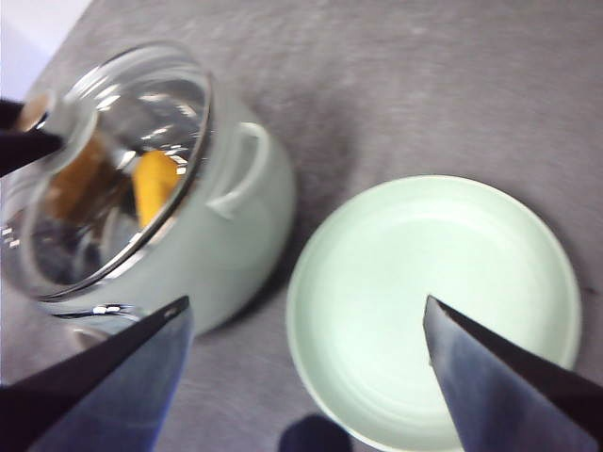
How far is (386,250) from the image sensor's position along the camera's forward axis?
1.145 feet

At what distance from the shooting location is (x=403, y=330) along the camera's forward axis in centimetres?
31.4

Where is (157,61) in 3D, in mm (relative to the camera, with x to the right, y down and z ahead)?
(-135, -146, 382)

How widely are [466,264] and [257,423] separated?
0.27 m

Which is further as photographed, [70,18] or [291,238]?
[70,18]

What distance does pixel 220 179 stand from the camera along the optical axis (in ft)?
0.99

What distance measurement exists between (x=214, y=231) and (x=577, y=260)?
0.25 m

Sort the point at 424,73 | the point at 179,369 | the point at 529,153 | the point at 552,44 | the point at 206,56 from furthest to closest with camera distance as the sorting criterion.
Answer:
1. the point at 206,56
2. the point at 424,73
3. the point at 552,44
4. the point at 529,153
5. the point at 179,369

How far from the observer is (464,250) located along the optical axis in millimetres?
320

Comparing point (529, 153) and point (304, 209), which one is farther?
point (304, 209)

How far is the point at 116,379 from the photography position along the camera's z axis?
0.07 meters

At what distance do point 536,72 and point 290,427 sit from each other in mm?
354

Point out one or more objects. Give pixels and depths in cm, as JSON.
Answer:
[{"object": "yellow-orange corn", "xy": [153, 184], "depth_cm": 39.6}]

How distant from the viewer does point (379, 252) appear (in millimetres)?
351

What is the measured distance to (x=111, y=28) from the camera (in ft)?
2.84

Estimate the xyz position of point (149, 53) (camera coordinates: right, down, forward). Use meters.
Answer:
(-0.143, -0.153, 0.381)

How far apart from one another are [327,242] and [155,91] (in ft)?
0.70

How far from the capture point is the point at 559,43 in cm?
37.2
